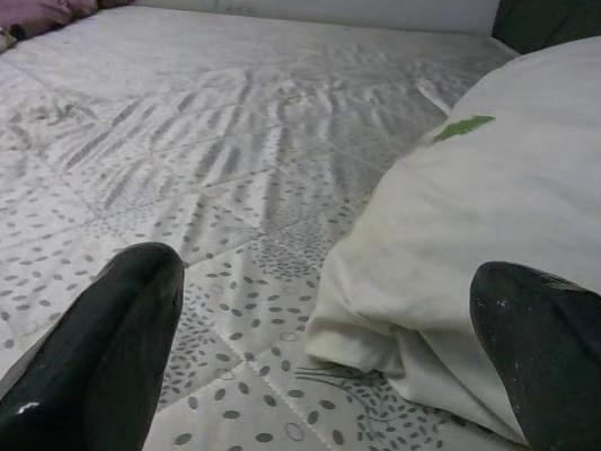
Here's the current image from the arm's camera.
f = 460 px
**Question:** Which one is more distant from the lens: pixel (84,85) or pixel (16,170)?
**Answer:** pixel (84,85)

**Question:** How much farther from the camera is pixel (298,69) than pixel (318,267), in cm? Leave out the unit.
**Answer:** 51.9

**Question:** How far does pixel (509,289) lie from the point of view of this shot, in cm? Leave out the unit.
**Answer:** 8.7

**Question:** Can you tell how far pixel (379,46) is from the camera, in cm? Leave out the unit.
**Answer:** 110.9

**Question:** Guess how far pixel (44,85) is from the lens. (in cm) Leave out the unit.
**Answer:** 69.1

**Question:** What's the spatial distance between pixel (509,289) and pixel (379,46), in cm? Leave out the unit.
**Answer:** 112.1

